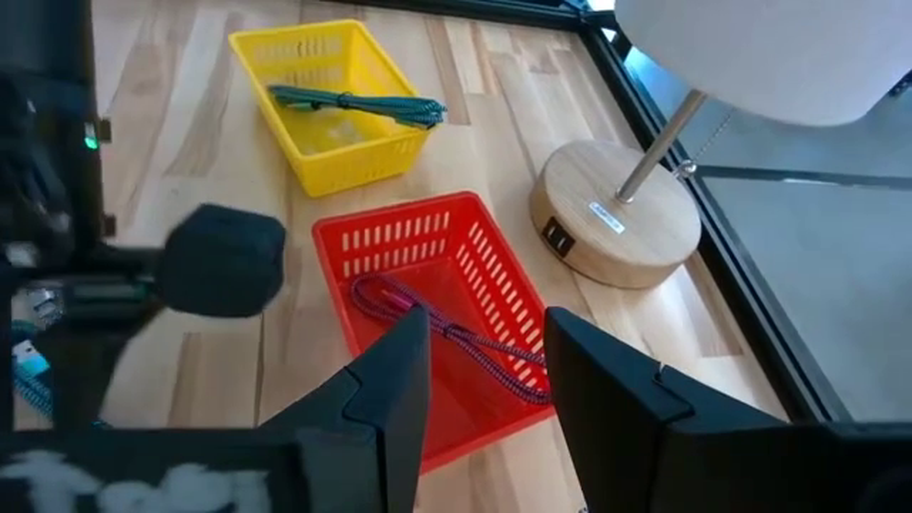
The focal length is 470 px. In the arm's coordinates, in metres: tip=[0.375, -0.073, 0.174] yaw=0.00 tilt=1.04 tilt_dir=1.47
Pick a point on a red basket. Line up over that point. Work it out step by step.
Red basket: at (429, 241)
Going straight down, the gripper lands at: (417, 494)
Error right in the picture ≈ -0.003 m
Error up in the picture ≈ 0.154 m
Picture right, in the arm's axes = (cos(yaw), sin(yaw)) = (cos(0.00), sin(0.00)) = (1.000, 0.000)
Picture up, in the arm's axes = (-sin(yaw), cos(yaw)) = (0.000, 1.000)
Move = error right × picture right + error up × picture up = -0.003 × (1.000, 0.000) + 0.154 × (0.000, 1.000) = (-0.003, 0.154) m
Goal = tip + move = (0.375, -0.073) + (-0.003, 0.154) = (0.372, 0.081) m
Length of the move = √((-0.003)² + 0.154²) = 0.154 m
Lined up before the move (within 0.02 m)? 0.154 ≥ 0.02, so no
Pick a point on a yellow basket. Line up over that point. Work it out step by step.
Yellow basket: at (349, 148)
Going straight down, the gripper lands at: (417, 494)
Error right in the picture ≈ -0.064 m
Error up in the picture ≈ 0.204 m
Picture right, in the arm's axes = (cos(yaw), sin(yaw)) = (cos(0.00), sin(0.00)) = (1.000, 0.000)
Picture up, in the arm's axes = (-sin(yaw), cos(yaw)) = (0.000, 1.000)
Move = error right × picture right + error up × picture up = -0.064 × (1.000, 0.000) + 0.204 × (0.000, 1.000) = (-0.064, 0.204) m
Goal = tip + move = (0.375, -0.073) + (-0.064, 0.204) = (0.311, 0.131) m
Length of the move = √((-0.064)² + 0.204²) = 0.214 m
Lined up before the move (within 0.02 m)? 0.214 ≥ 0.02, so no
